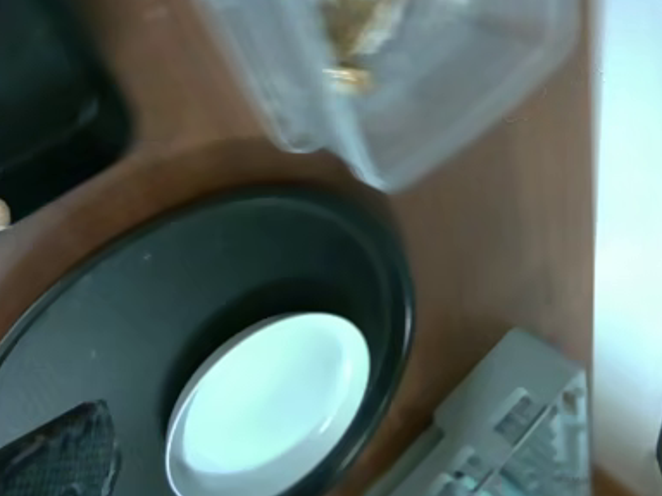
Of the two, pixel <74, 28> and pixel <652, 214>, which one is farther back?
A. pixel <652, 214> B. pixel <74, 28>
A
How far from the camera would you say pixel <655, 369> is?
A. 411.6 cm B. 241.2 cm C. 141.4 cm D. 82.9 cm
D
From the camera's point of view, which is nearer: pixel <428, 30> or pixel <557, 367>?
A. pixel <428, 30> B. pixel <557, 367>
A
From the camera, how far is pixel <193, 69>?
A. 60.8 cm B. 113.5 cm C. 32.6 cm
C
Is pixel <447, 181> at less than 36 cm from the camera?
A. Yes B. No
B
